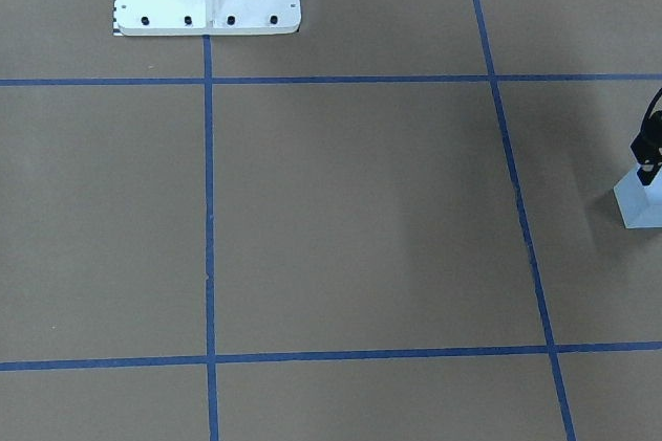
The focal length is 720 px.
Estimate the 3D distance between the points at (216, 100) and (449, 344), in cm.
44.6
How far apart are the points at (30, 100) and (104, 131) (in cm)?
11.1
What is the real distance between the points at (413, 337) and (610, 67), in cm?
52.5
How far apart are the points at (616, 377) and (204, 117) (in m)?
0.606
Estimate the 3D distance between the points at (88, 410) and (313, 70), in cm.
55.2
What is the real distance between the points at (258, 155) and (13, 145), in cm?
31.7
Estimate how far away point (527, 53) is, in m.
1.055
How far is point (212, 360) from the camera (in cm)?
83.5
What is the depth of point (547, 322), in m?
0.878
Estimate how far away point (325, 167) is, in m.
0.954
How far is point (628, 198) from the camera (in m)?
0.910
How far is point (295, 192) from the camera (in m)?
0.933
